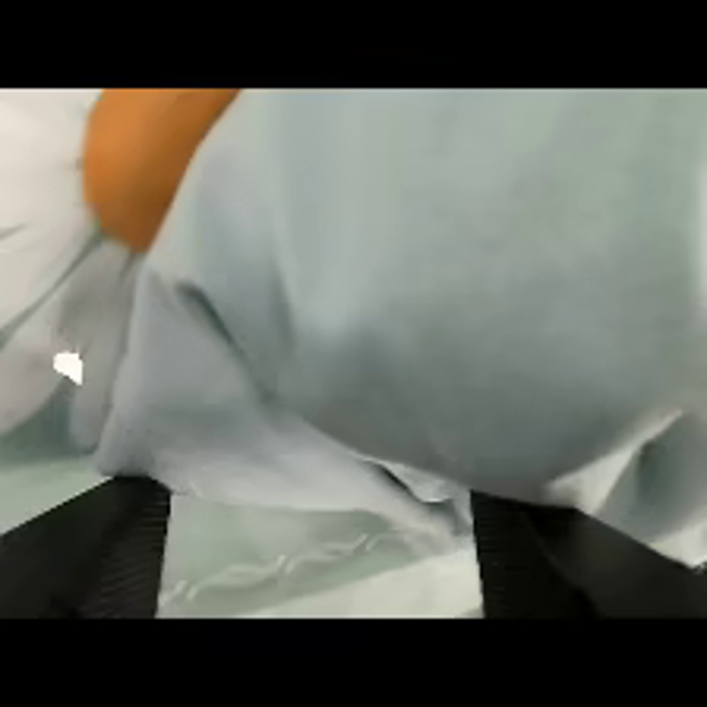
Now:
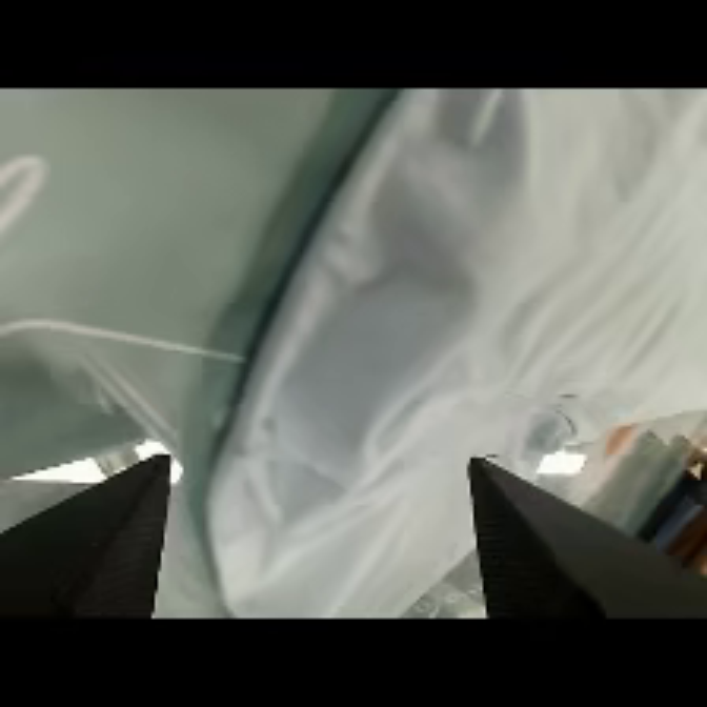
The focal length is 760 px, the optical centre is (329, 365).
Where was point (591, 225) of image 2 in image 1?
out of view
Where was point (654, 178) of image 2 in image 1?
out of view
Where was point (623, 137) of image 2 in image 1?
out of view
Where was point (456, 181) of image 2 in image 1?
out of view
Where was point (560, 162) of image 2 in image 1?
out of view
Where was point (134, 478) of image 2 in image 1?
on the gripper
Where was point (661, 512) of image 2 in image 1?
out of view
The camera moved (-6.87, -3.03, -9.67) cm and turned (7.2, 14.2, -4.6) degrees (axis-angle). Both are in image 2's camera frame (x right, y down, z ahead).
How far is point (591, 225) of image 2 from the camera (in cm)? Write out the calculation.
Match in image 1: out of view, so can't triangulate
Estimated depth ≈ 27.8 cm
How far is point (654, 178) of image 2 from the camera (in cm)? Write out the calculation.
Match in image 1: out of view, so can't triangulate
Estimated depth ≈ 29.6 cm
